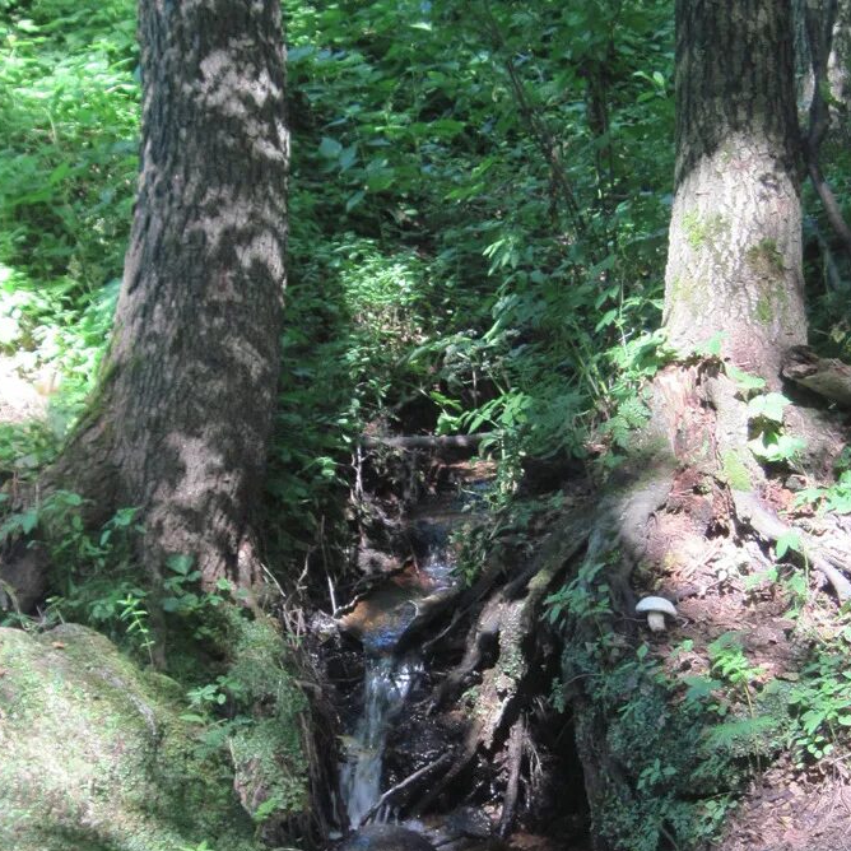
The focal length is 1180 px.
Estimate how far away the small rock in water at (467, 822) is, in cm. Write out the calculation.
Edge pixels: (447, 822), (494, 822)
Actual span ≈ 25.3 cm
Span in pixels = 494 − 447 = 47 px
Distance = focal length × actual span ÷ span in pixels = 1180 × 25.3 ÷ 47 = 635.2 cm
